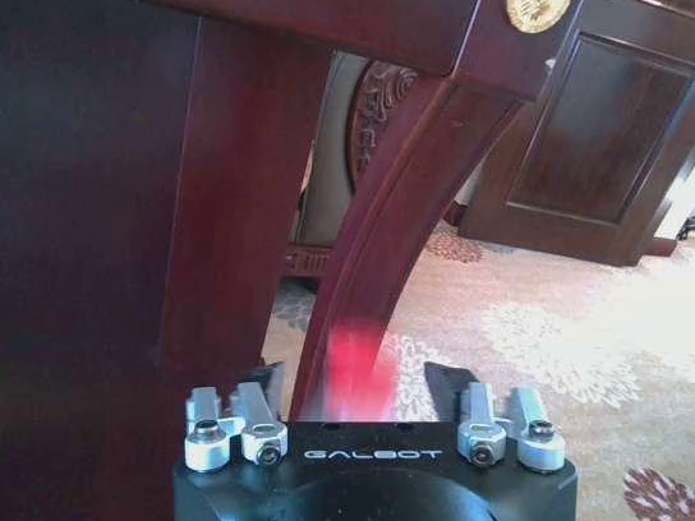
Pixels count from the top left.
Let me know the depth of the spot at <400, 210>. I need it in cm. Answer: 39.7
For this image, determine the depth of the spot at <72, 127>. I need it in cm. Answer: 63.3
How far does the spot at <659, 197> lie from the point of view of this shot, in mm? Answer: 2065
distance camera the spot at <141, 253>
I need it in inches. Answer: 29.0
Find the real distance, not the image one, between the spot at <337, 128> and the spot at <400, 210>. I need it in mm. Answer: 669
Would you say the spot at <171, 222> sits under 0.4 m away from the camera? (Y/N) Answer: N
